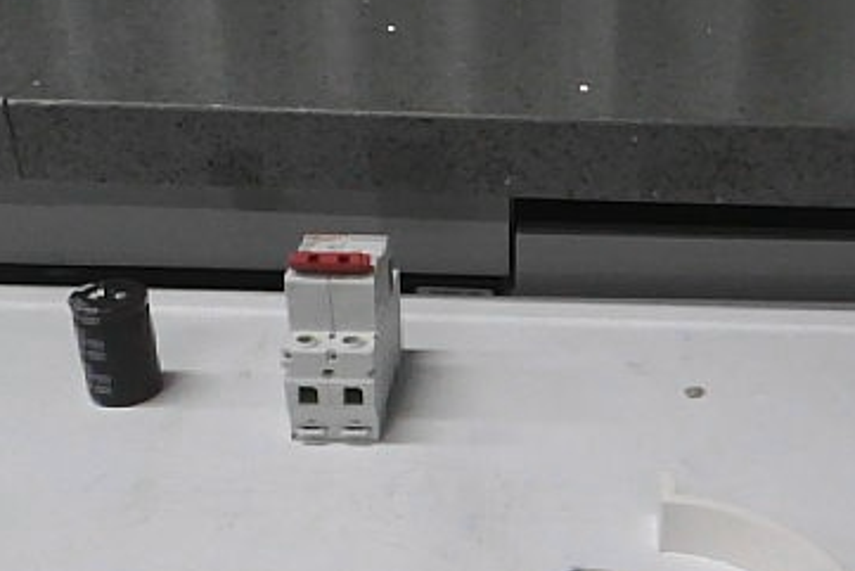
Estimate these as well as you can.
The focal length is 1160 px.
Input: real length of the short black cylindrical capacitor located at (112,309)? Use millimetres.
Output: 52
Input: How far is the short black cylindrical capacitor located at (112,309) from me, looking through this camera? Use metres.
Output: 0.470
